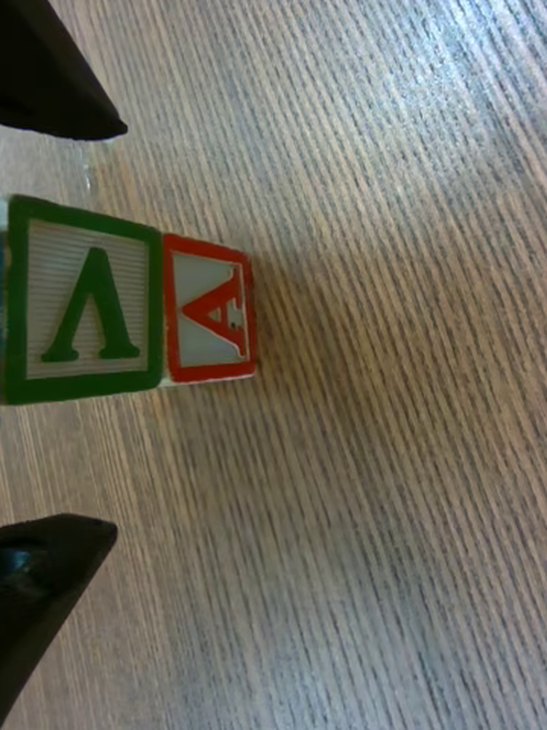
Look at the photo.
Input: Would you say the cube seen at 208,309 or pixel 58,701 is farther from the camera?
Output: pixel 58,701
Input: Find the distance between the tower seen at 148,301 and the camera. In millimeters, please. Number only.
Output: 87
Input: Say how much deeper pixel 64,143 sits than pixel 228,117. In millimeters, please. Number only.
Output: 35
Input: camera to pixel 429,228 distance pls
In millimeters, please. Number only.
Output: 96
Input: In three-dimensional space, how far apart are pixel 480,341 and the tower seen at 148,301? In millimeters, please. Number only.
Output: 62
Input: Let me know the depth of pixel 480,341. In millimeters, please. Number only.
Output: 92
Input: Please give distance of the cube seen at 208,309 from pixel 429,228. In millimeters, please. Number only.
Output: 47
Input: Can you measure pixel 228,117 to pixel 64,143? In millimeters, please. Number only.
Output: 68
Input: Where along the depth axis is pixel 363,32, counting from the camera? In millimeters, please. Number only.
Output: 102
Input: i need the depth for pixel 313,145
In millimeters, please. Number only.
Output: 109
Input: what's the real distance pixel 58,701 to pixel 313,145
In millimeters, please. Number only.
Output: 185
